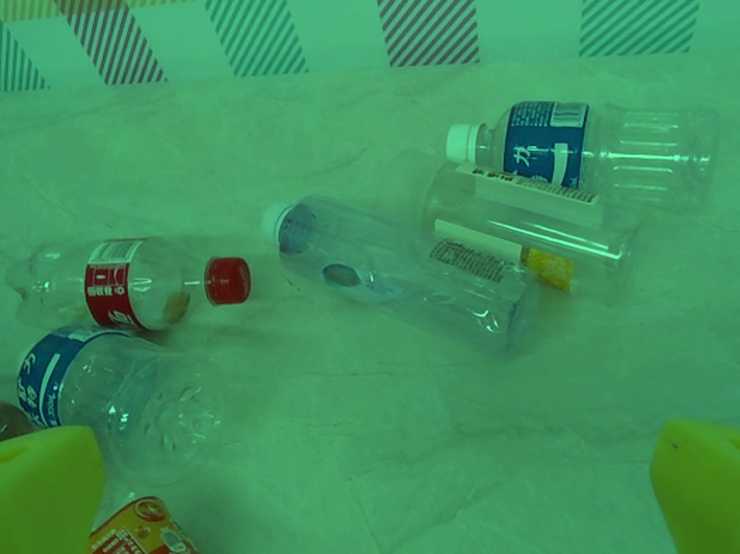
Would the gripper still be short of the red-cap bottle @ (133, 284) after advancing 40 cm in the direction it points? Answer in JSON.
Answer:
{"estimate": false}
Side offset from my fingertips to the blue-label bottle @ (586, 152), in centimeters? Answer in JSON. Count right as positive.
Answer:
{"right_cm": 12.8}
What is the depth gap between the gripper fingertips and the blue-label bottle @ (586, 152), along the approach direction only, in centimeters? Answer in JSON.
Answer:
{"estimate_cm": 25.2}
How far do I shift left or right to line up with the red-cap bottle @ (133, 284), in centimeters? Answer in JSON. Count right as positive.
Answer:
{"right_cm": -14.4}
